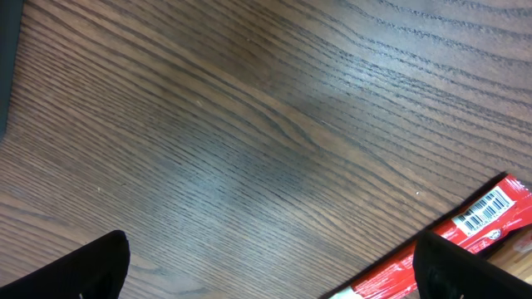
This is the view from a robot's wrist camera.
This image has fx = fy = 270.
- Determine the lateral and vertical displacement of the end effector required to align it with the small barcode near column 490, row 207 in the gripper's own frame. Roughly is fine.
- The gripper should go 14 cm right and 3 cm down.
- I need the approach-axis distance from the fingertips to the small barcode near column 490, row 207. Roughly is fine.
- The small barcode near column 490, row 207 is 6 cm ahead.
